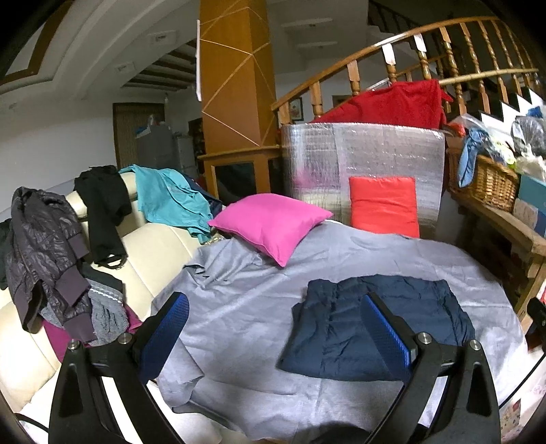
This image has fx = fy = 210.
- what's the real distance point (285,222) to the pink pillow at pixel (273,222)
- 4.4 cm
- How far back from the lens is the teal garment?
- 87.9 cm
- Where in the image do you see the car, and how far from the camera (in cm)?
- No car in view, so I can't say.
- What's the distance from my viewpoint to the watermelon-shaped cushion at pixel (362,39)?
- The camera can't see the watermelon-shaped cushion from here.
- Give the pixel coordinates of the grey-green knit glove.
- There isn't a grey-green knit glove in this view.
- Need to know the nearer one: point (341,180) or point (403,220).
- point (403,220)
